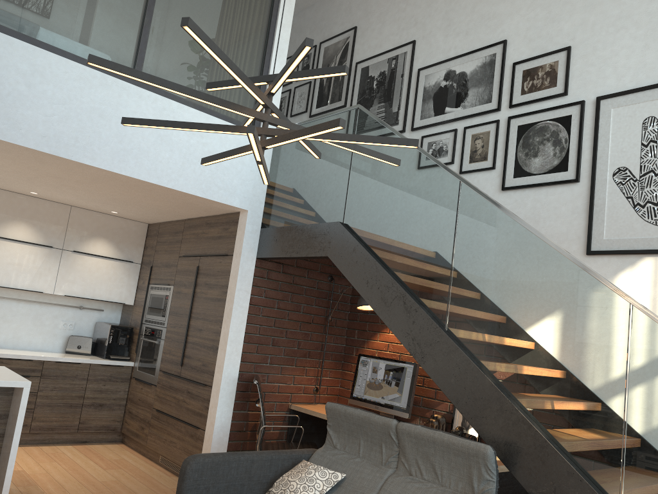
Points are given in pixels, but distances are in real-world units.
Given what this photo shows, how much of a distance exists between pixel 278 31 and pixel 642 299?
12.4 feet

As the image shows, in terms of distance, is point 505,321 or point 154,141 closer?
point 505,321

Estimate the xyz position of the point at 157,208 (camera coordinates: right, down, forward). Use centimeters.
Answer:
(-167, -37, 553)

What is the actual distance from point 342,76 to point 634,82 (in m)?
3.35

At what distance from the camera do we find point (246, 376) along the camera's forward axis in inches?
195

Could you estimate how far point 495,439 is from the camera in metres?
3.02

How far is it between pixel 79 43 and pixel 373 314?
340 cm

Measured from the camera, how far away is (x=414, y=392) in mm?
4794

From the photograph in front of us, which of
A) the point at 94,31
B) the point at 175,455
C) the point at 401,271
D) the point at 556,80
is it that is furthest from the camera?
the point at 175,455

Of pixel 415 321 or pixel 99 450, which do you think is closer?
pixel 415 321

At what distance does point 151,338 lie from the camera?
6.52 meters

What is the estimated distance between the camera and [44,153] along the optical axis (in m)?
3.97

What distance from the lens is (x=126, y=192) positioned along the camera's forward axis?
16.2 ft

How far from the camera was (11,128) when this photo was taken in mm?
3803

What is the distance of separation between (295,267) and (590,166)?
2.64 meters

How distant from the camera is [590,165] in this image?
4.18 meters

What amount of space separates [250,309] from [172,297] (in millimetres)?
1179

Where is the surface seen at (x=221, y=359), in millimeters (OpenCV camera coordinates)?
(-919, 957, 4865)

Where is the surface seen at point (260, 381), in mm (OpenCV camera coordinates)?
(-595, 1165, 4955)

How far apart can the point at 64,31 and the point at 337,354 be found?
3.63 m

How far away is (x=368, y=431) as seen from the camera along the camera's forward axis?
352cm

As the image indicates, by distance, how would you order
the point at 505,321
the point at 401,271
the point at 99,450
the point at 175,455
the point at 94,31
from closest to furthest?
the point at 505,321, the point at 401,271, the point at 94,31, the point at 175,455, the point at 99,450
